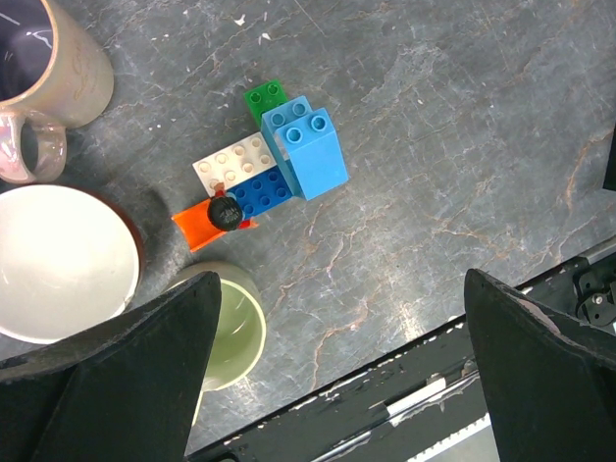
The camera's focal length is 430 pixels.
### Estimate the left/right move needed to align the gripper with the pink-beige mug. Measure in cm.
left 25.9

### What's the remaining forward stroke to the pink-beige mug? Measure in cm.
23.5

